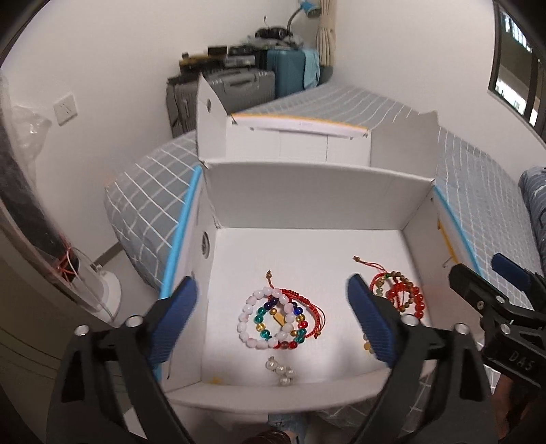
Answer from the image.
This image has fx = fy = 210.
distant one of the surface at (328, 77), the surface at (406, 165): surface at (328, 77)
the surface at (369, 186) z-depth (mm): 258
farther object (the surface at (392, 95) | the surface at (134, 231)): surface at (392, 95)
